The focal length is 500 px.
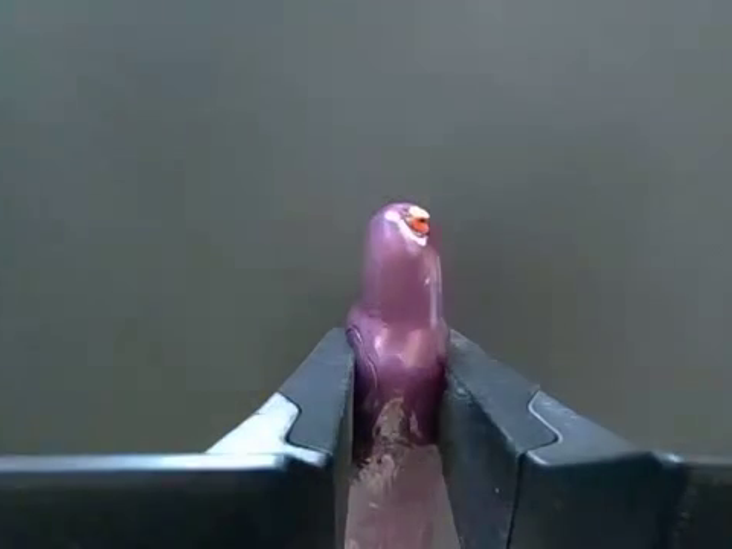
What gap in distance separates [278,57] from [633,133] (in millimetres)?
142

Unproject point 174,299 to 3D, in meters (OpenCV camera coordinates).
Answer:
(-0.084, 0.011, 0.216)

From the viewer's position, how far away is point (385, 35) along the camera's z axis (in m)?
0.20

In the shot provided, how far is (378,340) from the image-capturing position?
88mm

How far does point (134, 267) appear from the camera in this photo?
21.9 cm

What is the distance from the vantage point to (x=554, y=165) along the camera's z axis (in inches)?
7.42

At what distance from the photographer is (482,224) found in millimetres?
194

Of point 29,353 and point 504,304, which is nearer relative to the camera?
point 504,304

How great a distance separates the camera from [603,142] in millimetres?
185

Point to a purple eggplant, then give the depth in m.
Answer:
(397, 290), 0.089 m

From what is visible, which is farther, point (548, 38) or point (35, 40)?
point (35, 40)

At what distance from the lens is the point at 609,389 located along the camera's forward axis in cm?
18.8

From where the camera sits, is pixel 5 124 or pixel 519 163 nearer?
pixel 519 163

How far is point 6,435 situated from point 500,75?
0.28 metres

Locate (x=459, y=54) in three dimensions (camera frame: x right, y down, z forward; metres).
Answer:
(0.036, -0.085, 0.193)

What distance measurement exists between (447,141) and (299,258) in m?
0.08

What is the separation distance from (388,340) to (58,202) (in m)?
0.20

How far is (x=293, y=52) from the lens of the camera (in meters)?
0.20
